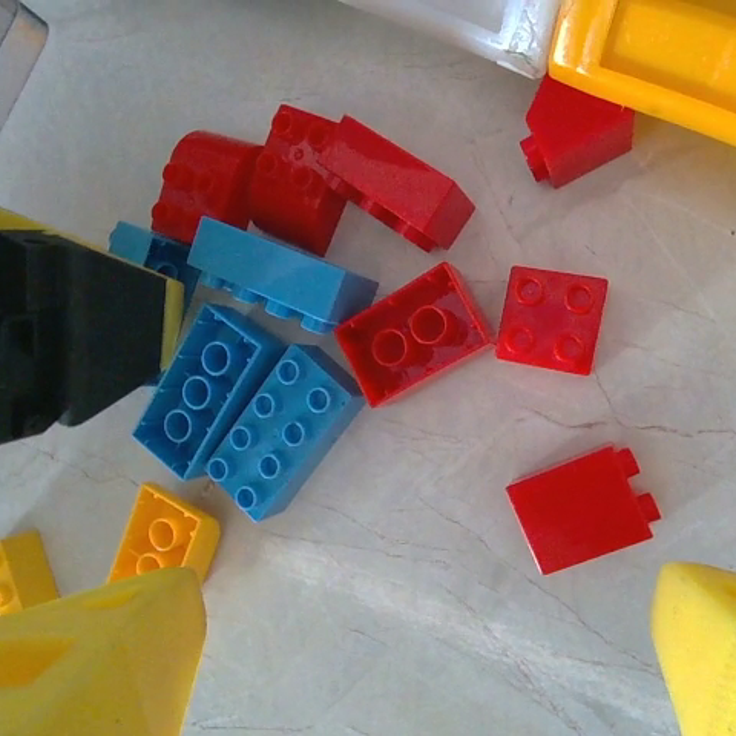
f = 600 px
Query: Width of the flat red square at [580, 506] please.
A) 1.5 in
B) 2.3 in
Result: A
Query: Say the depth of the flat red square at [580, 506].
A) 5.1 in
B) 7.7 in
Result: B
